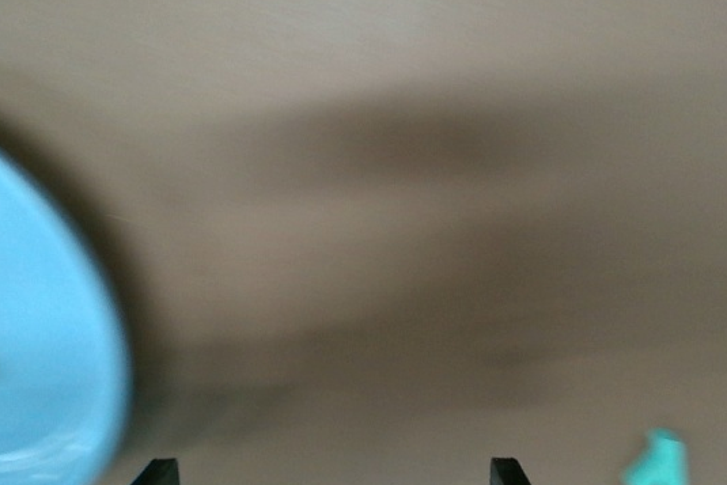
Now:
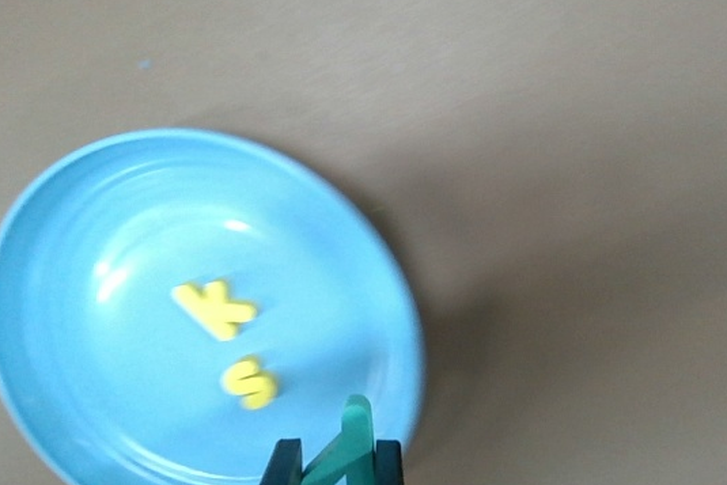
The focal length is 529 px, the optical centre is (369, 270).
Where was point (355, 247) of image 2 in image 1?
[69, 260]
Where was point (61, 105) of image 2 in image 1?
out of view
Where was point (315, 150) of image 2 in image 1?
[54, 134]
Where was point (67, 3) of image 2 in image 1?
out of view
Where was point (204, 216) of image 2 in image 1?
out of view
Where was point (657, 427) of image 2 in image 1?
out of view
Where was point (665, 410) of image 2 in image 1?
[386, 476]
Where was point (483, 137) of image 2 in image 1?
[244, 171]
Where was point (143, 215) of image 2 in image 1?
out of view
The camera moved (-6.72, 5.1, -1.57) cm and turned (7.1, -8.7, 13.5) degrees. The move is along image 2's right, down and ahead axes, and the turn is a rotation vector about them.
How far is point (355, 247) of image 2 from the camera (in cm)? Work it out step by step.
Match in image 1: (69, 260)
Lens distortion: small
Corrected for the turn = (69, 260) rotated by (-7.1, 8.7, -13.5) degrees = (177, 381)
Disparity in x = 177 - 355 = -178 px
Pixels from centre = 177 - 369 = -192 px
Depth = (focal length * move right - pixels from centre * move ahead) / disparity = (529 * (-6.72) - (-192) * (-1.57)) / (-178) = (-3554.88 - 301.44) / (-178) = -3856.32 / (-178) = 21.7 cm
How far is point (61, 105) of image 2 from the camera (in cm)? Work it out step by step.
Match in image 1: out of view, so can't triangulate
Depth by eye ~ 23.1 cm
